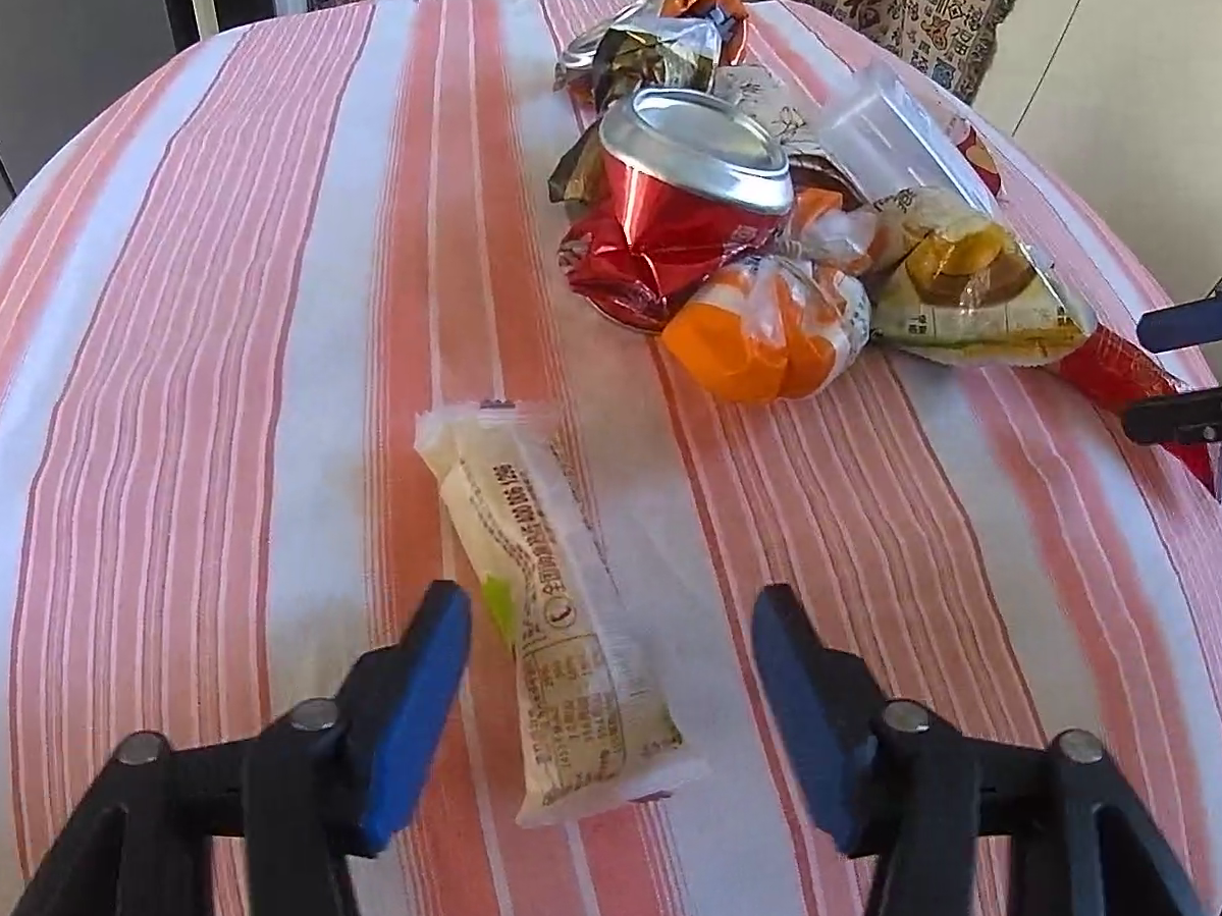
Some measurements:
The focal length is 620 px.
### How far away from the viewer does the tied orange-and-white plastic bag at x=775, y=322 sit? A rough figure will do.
~6 inches

